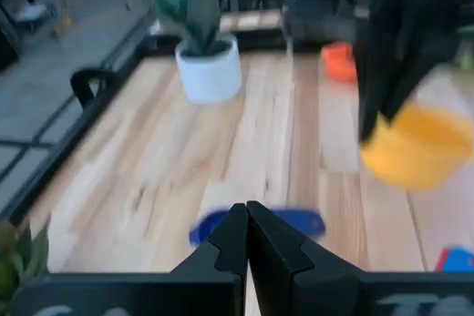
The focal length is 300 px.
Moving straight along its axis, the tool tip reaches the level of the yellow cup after 11 cm.
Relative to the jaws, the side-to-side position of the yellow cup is 13 cm right.
